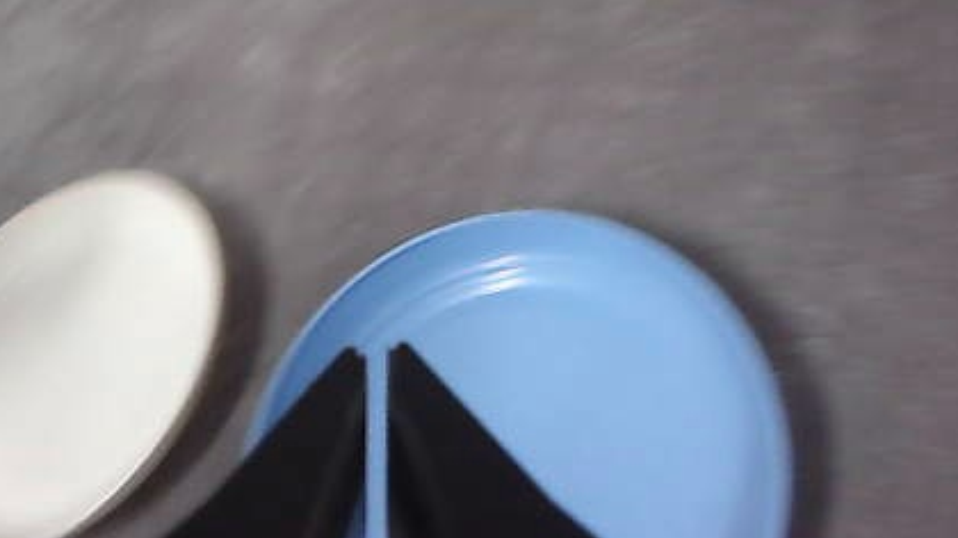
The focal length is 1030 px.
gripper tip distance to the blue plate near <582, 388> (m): 0.278
